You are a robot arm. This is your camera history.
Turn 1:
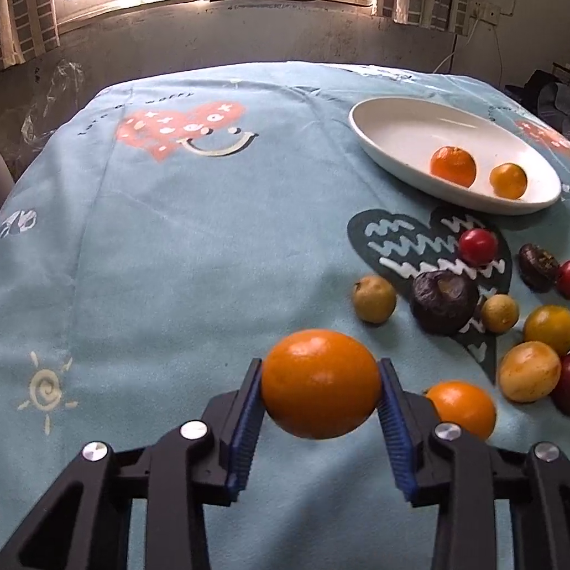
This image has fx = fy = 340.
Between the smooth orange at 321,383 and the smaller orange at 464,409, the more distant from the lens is the smaller orange.
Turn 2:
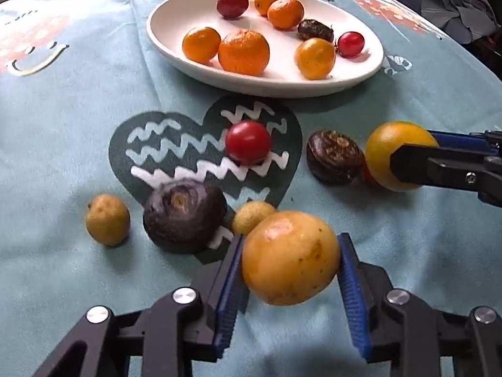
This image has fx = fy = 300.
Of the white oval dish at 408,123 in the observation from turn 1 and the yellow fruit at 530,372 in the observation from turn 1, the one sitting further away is the white oval dish.
